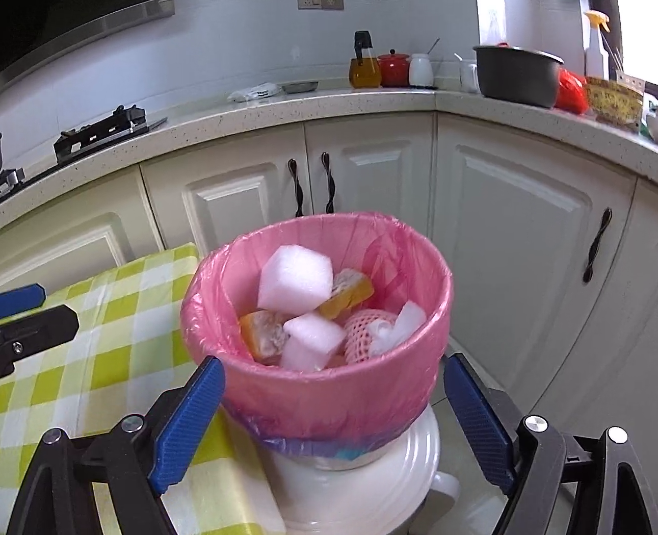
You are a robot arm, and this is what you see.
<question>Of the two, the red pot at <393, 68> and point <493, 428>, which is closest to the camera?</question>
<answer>Point <493, 428></answer>
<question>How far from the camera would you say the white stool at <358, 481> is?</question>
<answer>Approximately 29.7 cm</answer>
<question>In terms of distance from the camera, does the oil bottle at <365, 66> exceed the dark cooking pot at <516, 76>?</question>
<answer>Yep</answer>
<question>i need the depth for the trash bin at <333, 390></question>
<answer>Approximately 18.6 cm</answer>
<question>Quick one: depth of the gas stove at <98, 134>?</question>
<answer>Approximately 52.2 cm</answer>
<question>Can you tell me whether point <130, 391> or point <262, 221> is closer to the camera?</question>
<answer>Point <130, 391></answer>
